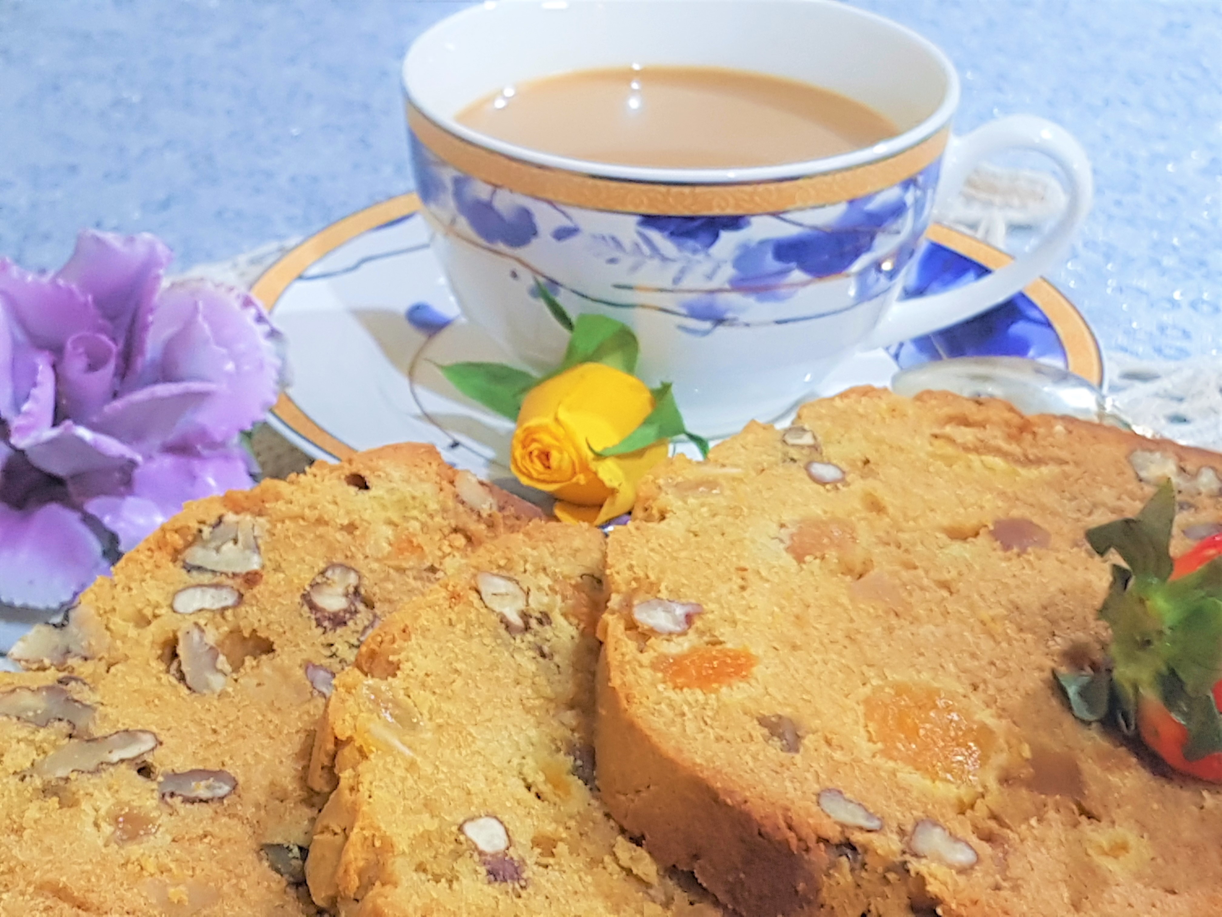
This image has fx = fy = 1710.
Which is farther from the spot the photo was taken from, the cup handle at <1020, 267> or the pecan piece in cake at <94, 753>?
The cup handle.
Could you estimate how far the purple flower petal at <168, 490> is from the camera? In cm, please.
27.3 centimeters.
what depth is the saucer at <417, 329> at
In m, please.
0.312 meters.
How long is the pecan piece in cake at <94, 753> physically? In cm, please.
1.8 centimeters.
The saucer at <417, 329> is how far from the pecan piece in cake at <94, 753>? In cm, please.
10.6 centimeters.
